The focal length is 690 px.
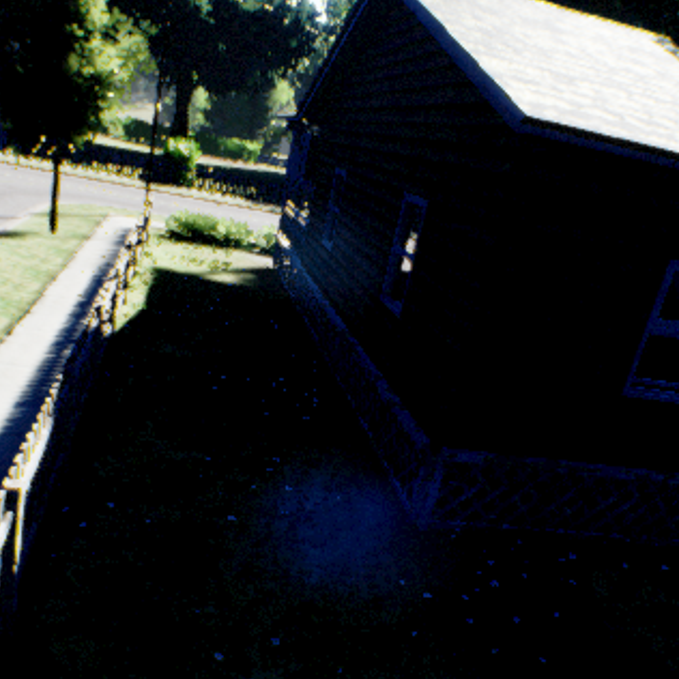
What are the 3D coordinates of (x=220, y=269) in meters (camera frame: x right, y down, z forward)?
(-3.42, -1.97, 19.88)

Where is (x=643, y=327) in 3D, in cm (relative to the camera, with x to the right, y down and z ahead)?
(338, -11, 769)

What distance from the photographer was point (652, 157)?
5.78 metres

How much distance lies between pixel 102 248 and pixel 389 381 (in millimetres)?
12313

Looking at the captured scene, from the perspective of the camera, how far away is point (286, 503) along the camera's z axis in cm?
786

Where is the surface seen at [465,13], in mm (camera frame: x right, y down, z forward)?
(1528, -3922, 8584)

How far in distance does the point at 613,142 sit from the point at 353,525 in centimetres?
469

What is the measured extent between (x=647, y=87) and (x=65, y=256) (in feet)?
45.0

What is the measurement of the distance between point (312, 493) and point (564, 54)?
231 inches

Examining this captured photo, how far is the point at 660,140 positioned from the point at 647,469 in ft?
13.8

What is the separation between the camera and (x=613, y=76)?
779 cm

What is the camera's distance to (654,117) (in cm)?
657

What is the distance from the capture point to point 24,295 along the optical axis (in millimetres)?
13214

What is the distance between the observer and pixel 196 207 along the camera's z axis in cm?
3250

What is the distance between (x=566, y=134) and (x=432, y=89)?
423 cm

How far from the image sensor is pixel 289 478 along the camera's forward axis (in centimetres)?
849

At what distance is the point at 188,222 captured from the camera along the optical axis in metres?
23.2

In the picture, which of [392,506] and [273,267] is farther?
[273,267]

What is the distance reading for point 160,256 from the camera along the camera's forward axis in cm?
1988
